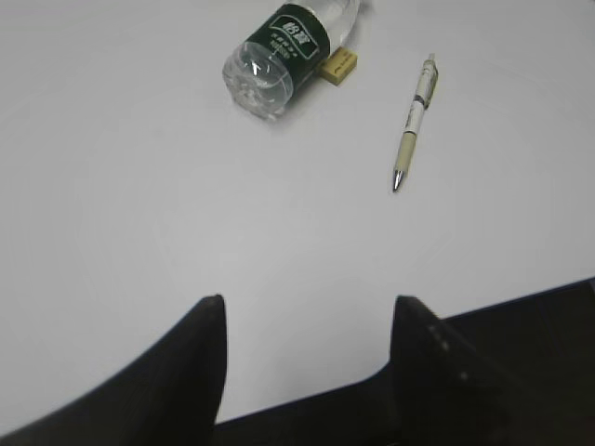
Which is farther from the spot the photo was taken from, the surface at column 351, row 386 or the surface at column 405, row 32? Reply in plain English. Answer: Depth comparison of the surface at column 351, row 386 and the surface at column 405, row 32: the farther is the surface at column 405, row 32.
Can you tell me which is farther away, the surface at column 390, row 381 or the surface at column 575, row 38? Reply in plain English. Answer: Of the surface at column 390, row 381 and the surface at column 575, row 38, the more remote from the camera is the surface at column 575, row 38.
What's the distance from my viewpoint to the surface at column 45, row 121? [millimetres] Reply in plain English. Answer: In this image, the depth of the surface at column 45, row 121 is roughly 396 mm.
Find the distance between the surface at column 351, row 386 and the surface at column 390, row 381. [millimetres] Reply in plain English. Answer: Measured in 3D, the distance from the surface at column 351, row 386 to the surface at column 390, row 381 is 26 mm.
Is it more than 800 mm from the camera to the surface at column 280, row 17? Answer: No
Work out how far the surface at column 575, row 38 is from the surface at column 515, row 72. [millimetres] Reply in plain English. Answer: Measured point to point, the surface at column 575, row 38 and the surface at column 515, row 72 are 78 mm apart.
